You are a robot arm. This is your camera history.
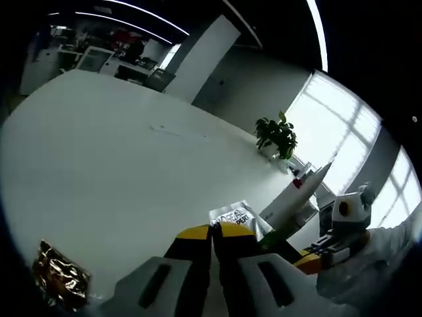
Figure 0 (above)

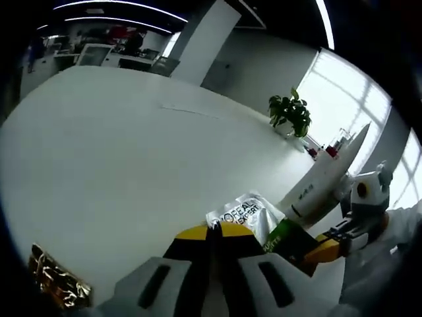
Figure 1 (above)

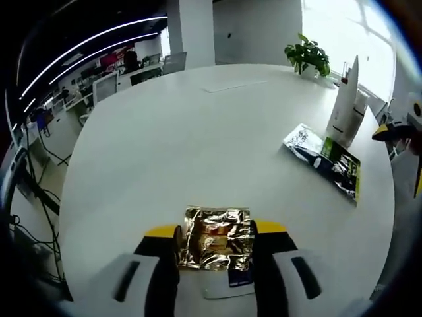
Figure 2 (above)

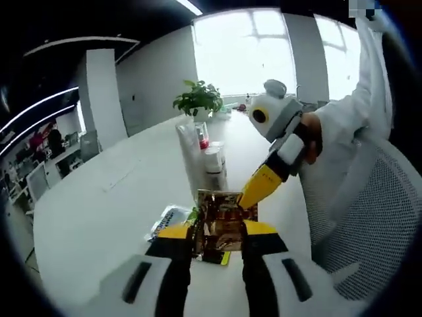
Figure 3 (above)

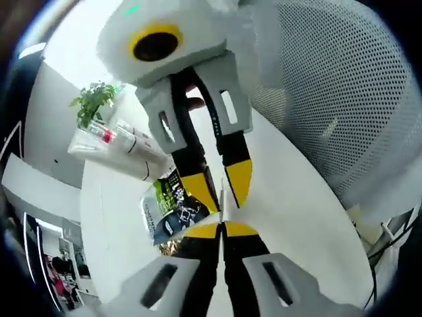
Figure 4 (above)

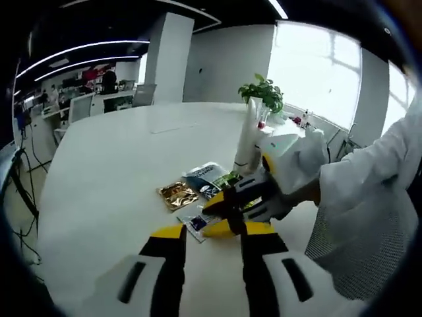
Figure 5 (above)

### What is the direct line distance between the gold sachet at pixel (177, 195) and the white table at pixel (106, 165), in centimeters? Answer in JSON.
{"estimate_cm": 22.5}

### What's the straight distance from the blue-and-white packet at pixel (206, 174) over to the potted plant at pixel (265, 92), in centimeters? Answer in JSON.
{"estimate_cm": 92.5}

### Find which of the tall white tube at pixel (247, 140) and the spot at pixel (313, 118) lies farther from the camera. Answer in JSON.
{"estimate": "spot at pixel (313, 118)"}

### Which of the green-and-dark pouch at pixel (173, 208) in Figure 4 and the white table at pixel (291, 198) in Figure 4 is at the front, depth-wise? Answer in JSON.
{"estimate": "white table"}

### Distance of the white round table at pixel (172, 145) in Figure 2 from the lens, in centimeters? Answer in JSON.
{"estimate_cm": 21.1}

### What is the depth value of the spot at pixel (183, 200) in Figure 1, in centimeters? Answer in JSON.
{"estimate_cm": 13.8}

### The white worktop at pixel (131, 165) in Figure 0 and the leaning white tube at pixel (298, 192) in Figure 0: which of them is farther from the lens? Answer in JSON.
{"estimate": "white worktop"}

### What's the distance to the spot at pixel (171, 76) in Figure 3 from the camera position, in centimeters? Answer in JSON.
{"estimate_cm": 230.7}

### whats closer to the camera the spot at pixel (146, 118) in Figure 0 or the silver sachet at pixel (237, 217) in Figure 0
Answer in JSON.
{"estimate": "silver sachet at pixel (237, 217) in Figure 0"}

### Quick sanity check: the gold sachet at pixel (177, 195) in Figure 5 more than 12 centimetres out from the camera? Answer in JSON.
{"estimate": true}

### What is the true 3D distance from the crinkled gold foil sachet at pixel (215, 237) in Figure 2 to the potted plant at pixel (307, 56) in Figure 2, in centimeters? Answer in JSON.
{"estimate_cm": 110.0}

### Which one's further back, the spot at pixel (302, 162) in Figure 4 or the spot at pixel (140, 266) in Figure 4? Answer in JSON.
{"estimate": "spot at pixel (140, 266) in Figure 4"}

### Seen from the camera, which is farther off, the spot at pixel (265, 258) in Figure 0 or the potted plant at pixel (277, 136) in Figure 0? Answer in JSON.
{"estimate": "potted plant at pixel (277, 136) in Figure 0"}

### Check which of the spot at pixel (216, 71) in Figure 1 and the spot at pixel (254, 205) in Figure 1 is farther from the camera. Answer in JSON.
{"estimate": "spot at pixel (216, 71) in Figure 1"}

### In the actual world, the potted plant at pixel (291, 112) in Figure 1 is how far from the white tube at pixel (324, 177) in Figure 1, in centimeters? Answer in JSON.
{"estimate_cm": 84.8}

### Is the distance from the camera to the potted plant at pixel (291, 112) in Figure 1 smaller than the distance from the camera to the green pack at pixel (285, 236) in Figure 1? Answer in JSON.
{"estimate": false}

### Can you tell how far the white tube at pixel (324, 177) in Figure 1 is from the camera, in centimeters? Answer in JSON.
{"estimate_cm": 12.9}

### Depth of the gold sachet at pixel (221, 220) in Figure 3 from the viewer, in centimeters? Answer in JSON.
{"estimate_cm": 12.3}

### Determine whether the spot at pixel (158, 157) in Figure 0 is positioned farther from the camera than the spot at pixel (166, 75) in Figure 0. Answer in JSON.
{"estimate": false}

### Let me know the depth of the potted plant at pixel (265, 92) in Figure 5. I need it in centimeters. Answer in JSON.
{"estimate_cm": 94.1}

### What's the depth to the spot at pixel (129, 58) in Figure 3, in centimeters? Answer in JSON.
{"estimate_cm": 227.2}

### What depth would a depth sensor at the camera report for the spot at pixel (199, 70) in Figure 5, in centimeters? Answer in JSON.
{"estimate_cm": 296.1}

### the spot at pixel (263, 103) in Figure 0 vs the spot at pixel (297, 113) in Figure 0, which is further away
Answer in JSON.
{"estimate": "spot at pixel (263, 103) in Figure 0"}

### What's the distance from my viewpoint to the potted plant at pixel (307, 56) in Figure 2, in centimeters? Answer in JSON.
{"estimate_cm": 58.5}

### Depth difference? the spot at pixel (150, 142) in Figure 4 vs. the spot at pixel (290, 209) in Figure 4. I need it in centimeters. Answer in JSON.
{"estimate_cm": 10.5}

